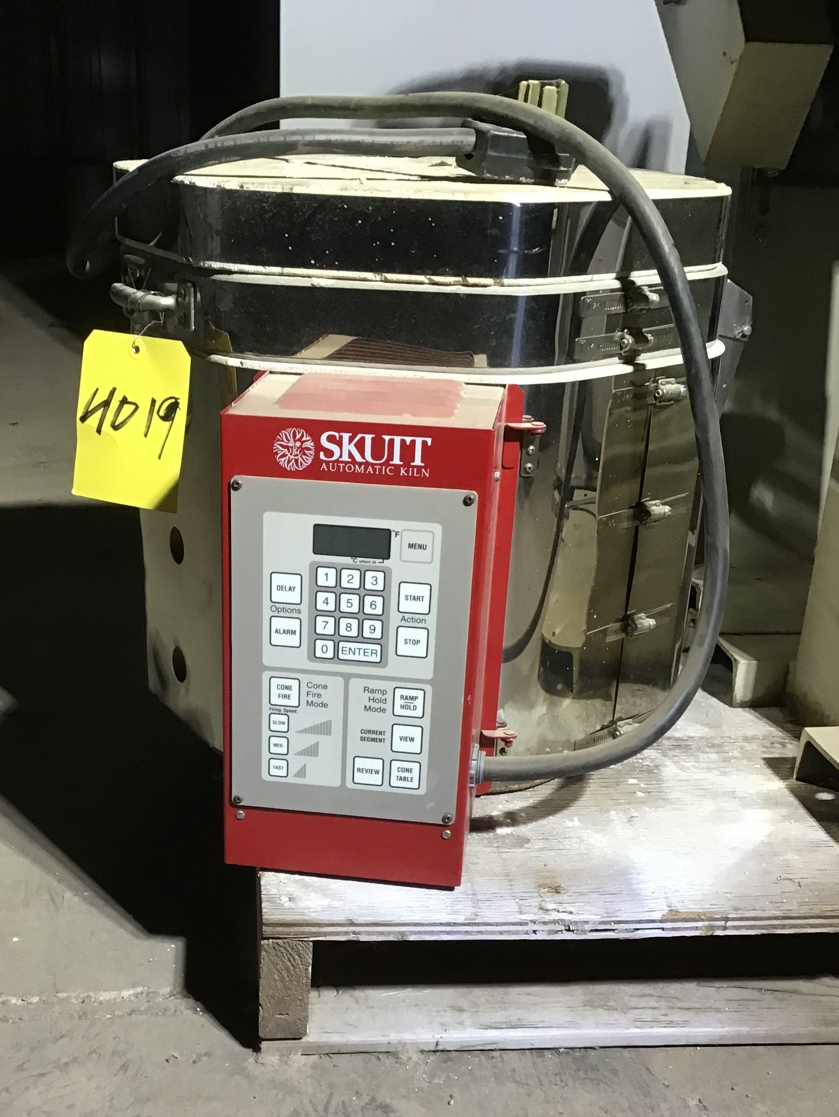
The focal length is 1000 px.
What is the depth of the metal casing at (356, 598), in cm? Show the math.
Opposite edges: (374, 375), (334, 875)
Real span ≈ 37.9 cm
Span in the image = √((374 − 334)² + (875 − 375)²) = 502 px
Depth = focal length × real span ÷ span in the image = 1000 × 37.9 ÷ 502 = 75.5 cm
